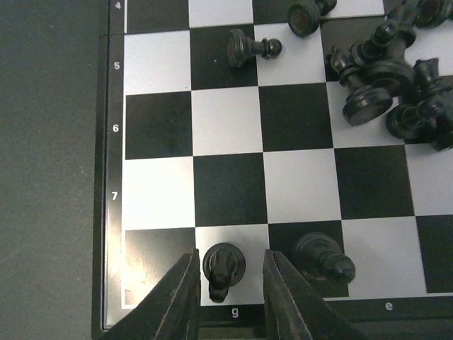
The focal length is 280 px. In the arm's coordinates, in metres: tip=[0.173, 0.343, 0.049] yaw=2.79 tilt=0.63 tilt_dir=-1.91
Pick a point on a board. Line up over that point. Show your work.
Board: at (245, 157)
Going straight down, the gripper lands at: (231, 267)
Offset right in the image ≈ 0.007 m
Offset up in the image ≈ 0.044 m
Image right, in the arm's axes = (cos(yaw), sin(yaw)) = (cos(2.79), sin(2.79)) = (-0.939, 0.344)
Image up, in the arm's axes = (-sin(yaw), cos(yaw)) = (-0.344, -0.939)
Move = offset right · image right + offset up · image up = 0.007 · (-0.939, 0.344) + 0.044 · (-0.344, -0.939) = (-0.022, -0.039) m
Goal = tip + move = (0.173, 0.343) + (-0.022, -0.039) = (0.151, 0.304) m
Distance to move = √((-0.022)² + (-0.039)²) = 0.045 m
Lined up before moving (within 0.02 m)? 0.045 ≥ 0.02, so no
